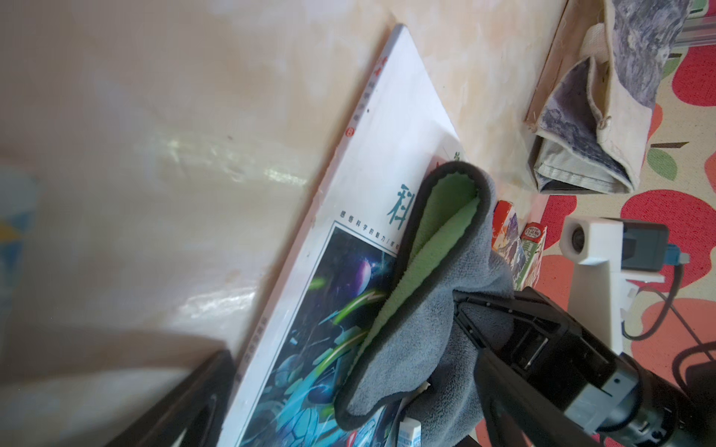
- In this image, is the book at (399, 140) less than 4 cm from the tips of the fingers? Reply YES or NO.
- NO
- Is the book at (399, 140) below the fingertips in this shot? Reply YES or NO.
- NO
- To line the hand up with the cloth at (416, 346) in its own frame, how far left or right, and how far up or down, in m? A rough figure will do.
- 0.04 m right; 0.05 m down
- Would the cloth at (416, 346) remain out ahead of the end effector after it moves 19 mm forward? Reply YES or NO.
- YES
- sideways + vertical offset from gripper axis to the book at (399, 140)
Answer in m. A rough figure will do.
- 0.02 m right; 0.06 m up
